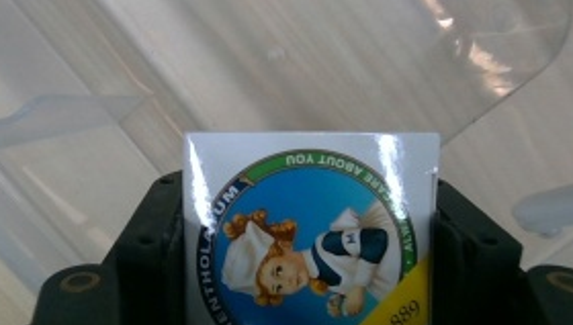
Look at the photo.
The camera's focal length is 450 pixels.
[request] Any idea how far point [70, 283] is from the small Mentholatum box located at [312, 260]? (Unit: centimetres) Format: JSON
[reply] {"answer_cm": 4.0}
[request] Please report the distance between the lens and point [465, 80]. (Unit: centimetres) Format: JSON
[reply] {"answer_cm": 19.0}
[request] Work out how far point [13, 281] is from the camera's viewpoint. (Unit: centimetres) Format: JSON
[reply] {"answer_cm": 18.4}
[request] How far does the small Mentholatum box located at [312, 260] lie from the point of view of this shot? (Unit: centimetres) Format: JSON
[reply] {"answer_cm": 8.0}
